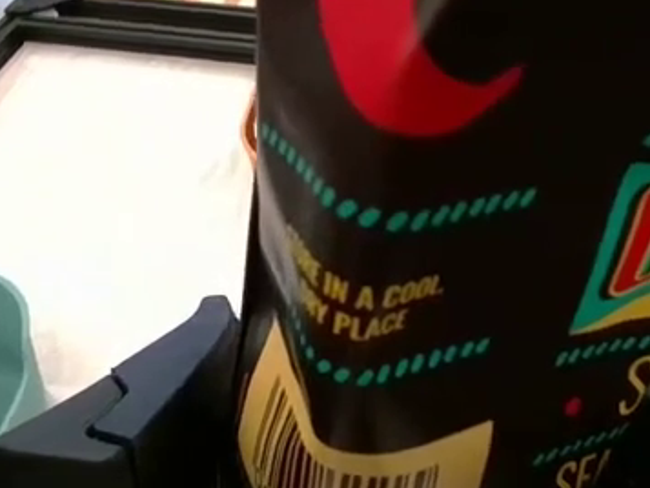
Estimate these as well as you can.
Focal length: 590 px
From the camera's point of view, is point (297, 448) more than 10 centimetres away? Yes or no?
No.

